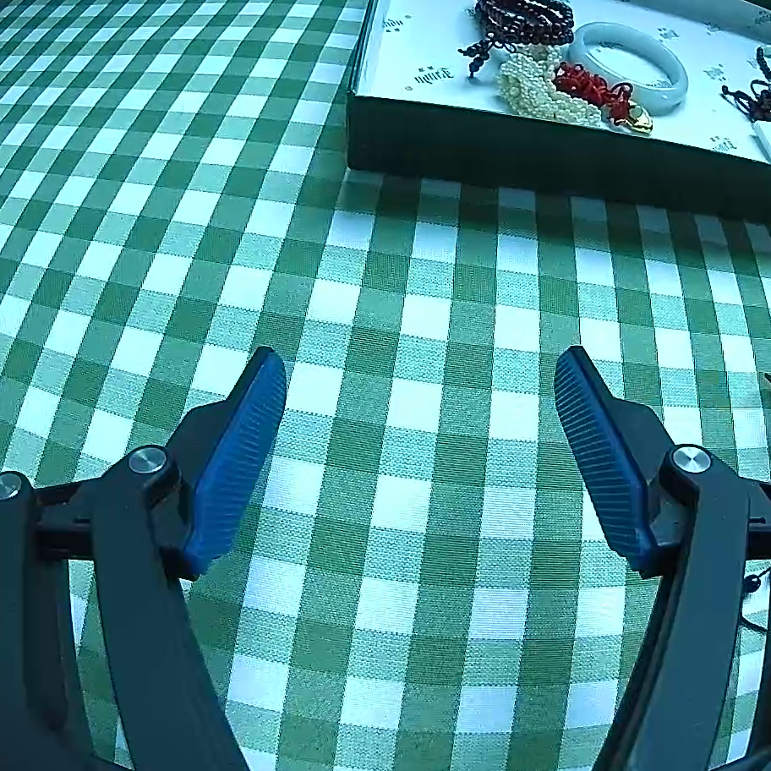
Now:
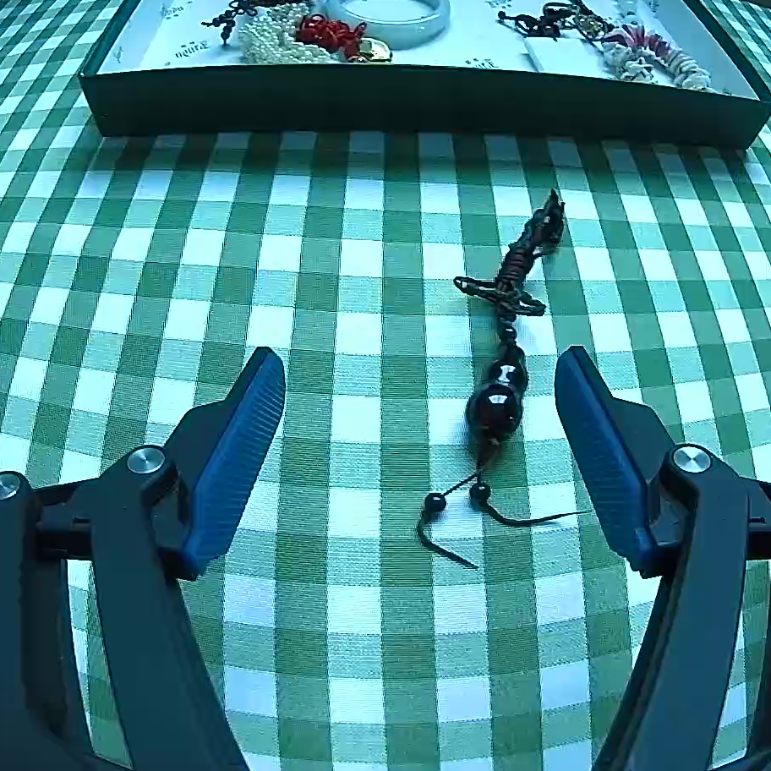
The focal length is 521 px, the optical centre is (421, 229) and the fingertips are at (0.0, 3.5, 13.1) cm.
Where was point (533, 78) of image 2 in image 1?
out of view
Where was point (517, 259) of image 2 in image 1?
out of view
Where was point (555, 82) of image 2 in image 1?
out of view
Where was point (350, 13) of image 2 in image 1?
[603, 67]
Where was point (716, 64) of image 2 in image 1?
out of view
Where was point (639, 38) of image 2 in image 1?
out of view
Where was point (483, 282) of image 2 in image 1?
out of view
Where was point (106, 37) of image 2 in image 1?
[359, 47]
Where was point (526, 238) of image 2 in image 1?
out of view
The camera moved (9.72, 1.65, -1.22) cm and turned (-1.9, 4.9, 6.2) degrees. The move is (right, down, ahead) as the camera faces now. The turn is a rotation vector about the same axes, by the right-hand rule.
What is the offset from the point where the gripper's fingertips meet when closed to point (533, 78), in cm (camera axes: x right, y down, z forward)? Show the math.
In image 1: out of view, so can't triangulate
Depth by eye: about 19.9 cm
Right of the camera: about 4.5 cm
Down from the camera: about -6.1 cm
From the fingertips = (right, down, depth) - fingertips = (4.5, -6.1, 19.9) - (0.0, 3.5, 13.1) = (4.5, -9.6, 6.8) cm
If I closed now, would that point be between the fingertips? no
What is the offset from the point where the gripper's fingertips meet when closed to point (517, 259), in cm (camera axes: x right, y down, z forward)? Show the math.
In image 1: out of view, so can't triangulate
Depth by eye: about 17.4 cm
Right of the camera = (x - centre x) * depth / focal length = (517 - 421) * 17.4 / 521 = 3.2 cm
Down from the camera = (y - centre y) * depth / focal length = (259 - 229) * 17.4 / 521 = 1.0 cm
From the fingertips = (right, down, depth) - fingertips = (3.2, 1.0, 17.4) - (0.0, 3.5, 13.1) = (3.2, -2.5, 4.3) cm
If I closed now, would that point be between the fingertips? no
